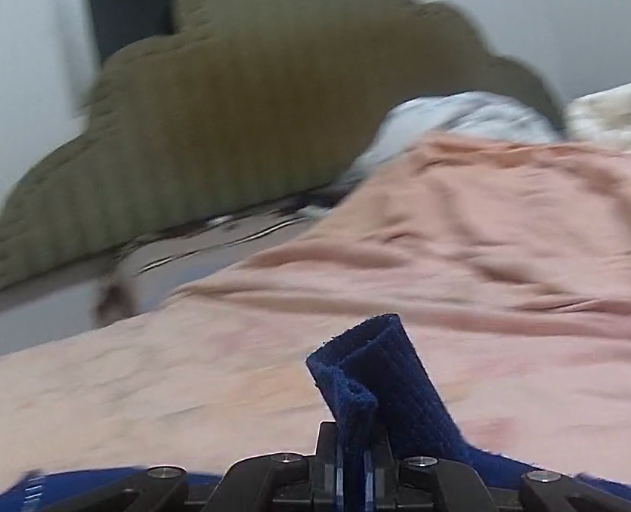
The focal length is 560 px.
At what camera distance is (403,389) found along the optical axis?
0.386 feet

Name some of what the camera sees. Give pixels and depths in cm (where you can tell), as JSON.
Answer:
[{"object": "blue sweater", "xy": [385, 386]}, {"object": "rumpled pink blanket", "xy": [619, 265], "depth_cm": 48.5}]

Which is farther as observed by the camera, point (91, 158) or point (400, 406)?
point (91, 158)

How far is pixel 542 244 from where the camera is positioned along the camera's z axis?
1.937 ft

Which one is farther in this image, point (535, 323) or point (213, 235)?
point (213, 235)

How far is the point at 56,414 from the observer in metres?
0.503

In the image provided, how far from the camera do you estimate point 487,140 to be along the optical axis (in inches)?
30.80

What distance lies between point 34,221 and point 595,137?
4.464ft

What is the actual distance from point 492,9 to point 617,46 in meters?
0.509

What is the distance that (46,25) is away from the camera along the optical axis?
4.570ft

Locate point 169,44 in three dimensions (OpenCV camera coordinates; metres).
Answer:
(-0.419, -0.609, 1.496)

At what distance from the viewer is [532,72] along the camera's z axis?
206.5 centimetres

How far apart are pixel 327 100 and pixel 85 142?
2.431 feet

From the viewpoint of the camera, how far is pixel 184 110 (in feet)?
5.051

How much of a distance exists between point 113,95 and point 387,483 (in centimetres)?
155.8

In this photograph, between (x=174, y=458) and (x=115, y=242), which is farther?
(x=115, y=242)

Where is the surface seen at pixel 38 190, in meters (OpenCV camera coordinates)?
(-0.758, -0.190, 1.407)

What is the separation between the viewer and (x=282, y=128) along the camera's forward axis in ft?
5.480
